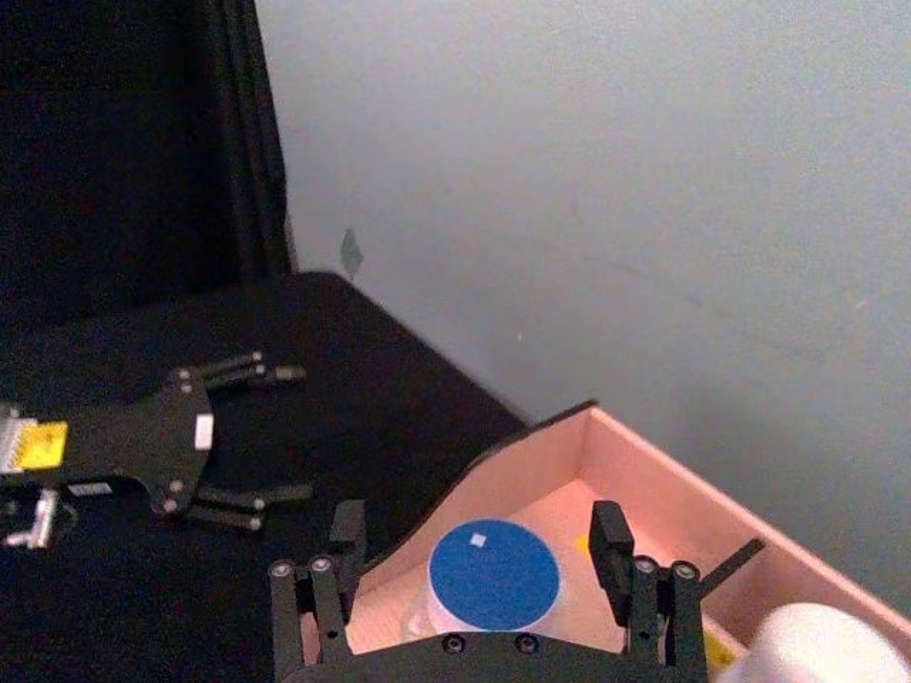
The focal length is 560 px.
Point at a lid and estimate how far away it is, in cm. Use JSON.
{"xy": [493, 578], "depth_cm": 21.9}
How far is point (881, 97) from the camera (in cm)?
24.2
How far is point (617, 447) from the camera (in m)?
0.308
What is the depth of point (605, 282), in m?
0.404
